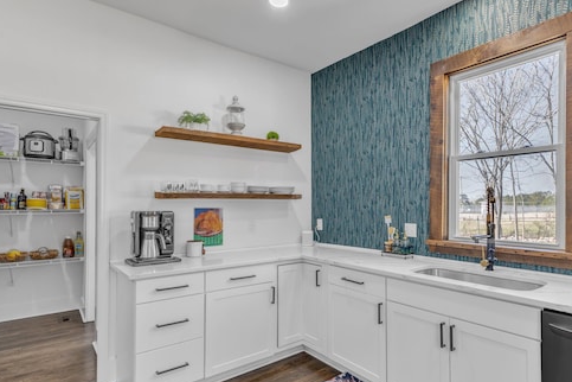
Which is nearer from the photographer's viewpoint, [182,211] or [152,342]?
[152,342]

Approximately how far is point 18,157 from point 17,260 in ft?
3.62

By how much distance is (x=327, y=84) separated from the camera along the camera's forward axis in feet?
12.5

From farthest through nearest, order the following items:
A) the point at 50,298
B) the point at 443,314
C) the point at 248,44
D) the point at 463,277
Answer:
the point at 50,298
the point at 248,44
the point at 463,277
the point at 443,314

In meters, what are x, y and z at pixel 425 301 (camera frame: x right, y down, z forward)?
(0.84, 0.67, 2.01)

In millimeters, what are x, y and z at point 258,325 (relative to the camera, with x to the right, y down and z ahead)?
(-210, 1080, 2790)

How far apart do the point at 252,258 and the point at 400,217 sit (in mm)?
1307

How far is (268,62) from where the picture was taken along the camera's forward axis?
3.71m

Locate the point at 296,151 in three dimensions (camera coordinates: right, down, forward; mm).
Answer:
(130, -429, 3868)

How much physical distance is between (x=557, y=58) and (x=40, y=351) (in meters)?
4.63

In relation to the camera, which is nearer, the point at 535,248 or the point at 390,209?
the point at 535,248

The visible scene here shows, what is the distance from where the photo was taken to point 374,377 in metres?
2.32

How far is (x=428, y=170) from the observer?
272cm

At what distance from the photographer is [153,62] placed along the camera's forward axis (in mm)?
3044

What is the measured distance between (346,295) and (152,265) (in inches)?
56.9

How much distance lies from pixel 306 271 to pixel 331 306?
40 centimetres

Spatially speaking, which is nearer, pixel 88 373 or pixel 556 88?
pixel 556 88

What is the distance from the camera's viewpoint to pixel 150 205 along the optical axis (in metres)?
2.99

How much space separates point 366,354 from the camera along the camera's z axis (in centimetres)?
240

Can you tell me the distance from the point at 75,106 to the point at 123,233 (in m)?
0.98

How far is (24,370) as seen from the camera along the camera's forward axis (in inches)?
114

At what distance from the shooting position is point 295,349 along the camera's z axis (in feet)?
10.0

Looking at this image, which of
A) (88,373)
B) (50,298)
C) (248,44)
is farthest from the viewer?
(50,298)
